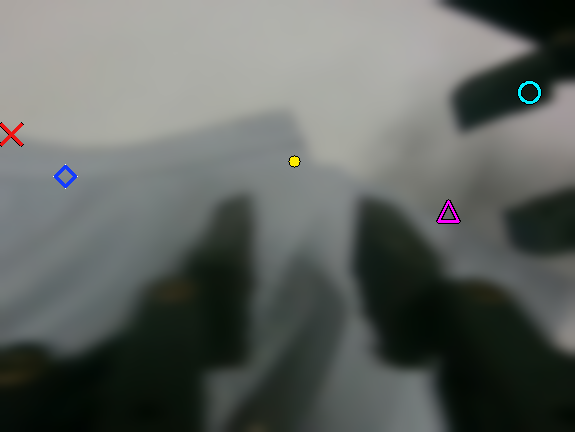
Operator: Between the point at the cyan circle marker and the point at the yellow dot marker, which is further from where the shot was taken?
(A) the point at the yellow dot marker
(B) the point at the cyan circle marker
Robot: (A)
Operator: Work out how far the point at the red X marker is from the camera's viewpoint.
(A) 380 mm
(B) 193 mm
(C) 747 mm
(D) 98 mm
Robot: (B)
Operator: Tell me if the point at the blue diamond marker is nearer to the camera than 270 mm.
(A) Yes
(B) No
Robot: (A)
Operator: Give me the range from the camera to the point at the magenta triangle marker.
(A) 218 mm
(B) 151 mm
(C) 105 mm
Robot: (A)
